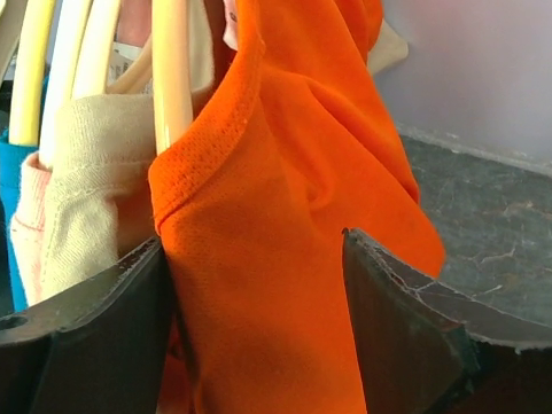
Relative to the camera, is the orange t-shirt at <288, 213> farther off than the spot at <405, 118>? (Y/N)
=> N
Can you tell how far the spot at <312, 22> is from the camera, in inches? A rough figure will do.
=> About 8in
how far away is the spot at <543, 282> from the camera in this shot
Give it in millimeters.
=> About 491mm
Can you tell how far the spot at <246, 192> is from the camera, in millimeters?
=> About 134mm
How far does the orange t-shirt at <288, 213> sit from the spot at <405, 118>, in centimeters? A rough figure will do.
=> About 49cm
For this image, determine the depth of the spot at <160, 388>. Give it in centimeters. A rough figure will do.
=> About 12cm
